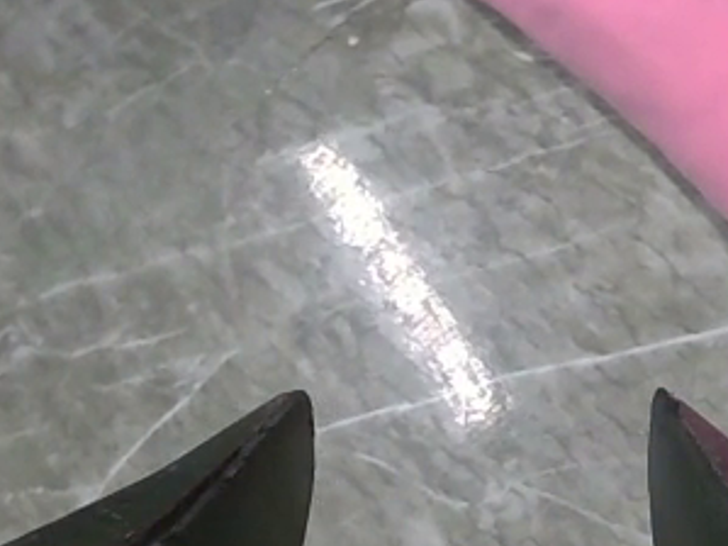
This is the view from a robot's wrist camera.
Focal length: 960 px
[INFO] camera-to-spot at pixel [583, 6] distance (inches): 11.7
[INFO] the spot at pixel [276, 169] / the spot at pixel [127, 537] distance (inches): 11.5
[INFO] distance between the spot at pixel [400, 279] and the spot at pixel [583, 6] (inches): 4.5
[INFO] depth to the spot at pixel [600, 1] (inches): 11.6
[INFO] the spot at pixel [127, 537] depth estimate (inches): 3.7
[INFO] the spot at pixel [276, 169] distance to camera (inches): 14.9
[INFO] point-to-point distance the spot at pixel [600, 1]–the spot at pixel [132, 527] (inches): 9.7
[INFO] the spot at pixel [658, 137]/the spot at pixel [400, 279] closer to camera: spot at pixel [658, 137]
